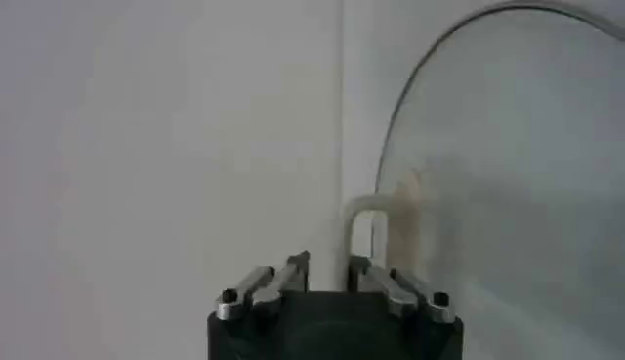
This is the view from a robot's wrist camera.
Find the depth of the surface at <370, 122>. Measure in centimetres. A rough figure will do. 37 cm
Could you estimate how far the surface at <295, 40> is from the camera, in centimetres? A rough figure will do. 47 cm
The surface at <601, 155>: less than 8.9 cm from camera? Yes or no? No
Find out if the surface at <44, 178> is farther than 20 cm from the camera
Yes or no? Yes
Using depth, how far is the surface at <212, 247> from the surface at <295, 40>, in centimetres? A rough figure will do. 34 cm
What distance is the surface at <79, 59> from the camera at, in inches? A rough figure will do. 17 in
